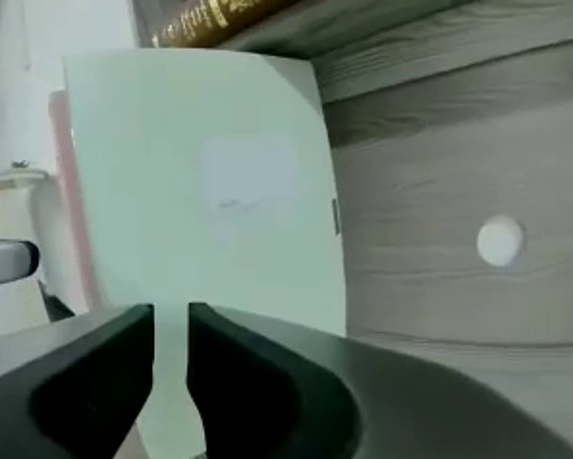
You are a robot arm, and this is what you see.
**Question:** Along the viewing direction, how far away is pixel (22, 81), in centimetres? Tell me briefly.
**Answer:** Roughly 90 centimetres.

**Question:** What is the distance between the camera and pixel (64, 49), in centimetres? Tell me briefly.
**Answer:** 60 centimetres from the camera.

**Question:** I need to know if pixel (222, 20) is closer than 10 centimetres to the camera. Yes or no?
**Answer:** No

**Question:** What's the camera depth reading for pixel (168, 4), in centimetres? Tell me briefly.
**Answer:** Roughly 29 centimetres from the viewpoint.

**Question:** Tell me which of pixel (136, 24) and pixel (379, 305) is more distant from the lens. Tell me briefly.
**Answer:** Pixel (379, 305), I'd say.

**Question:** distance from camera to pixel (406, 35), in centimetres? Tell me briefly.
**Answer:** It's about 25 centimetres away.

